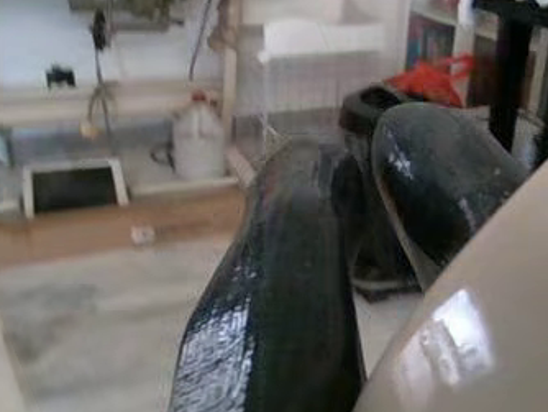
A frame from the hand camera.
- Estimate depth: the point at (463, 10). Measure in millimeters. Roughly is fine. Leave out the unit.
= 1333
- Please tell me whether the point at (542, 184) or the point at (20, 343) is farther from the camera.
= point at (20, 343)
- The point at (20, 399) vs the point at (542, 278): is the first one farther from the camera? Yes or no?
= Yes
